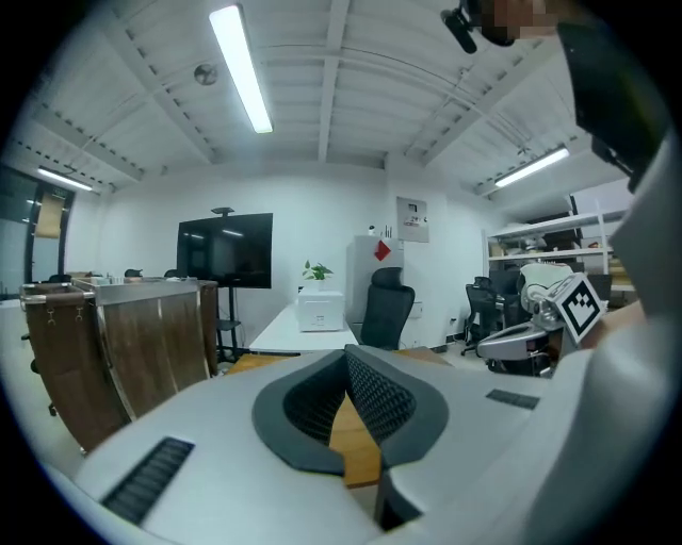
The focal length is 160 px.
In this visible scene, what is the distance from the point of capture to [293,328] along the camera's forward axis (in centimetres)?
108.7

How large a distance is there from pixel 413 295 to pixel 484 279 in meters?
1.49

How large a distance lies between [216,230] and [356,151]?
208.9 cm

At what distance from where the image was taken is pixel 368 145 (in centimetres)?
189.5

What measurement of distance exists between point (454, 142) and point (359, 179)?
1.32 meters

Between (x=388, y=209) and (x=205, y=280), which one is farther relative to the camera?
(x=388, y=209)

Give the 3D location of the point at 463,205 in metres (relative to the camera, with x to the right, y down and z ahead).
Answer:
(2.119, -1.150, 2.376)

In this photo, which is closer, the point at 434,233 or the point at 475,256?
the point at 434,233

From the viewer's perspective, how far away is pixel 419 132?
1.54m

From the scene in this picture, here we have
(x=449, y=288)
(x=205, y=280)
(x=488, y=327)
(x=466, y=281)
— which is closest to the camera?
(x=205, y=280)

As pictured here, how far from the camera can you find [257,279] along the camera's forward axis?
137.5 centimetres

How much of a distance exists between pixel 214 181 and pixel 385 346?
114.77 inches

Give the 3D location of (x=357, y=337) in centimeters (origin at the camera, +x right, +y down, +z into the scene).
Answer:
(12.7, 63.9, 144.5)

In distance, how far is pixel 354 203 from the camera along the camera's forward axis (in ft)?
6.76

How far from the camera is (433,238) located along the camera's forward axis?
202.6 centimetres

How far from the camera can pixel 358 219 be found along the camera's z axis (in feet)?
6.77

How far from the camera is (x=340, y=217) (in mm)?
2032

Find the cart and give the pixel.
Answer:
[118,352]
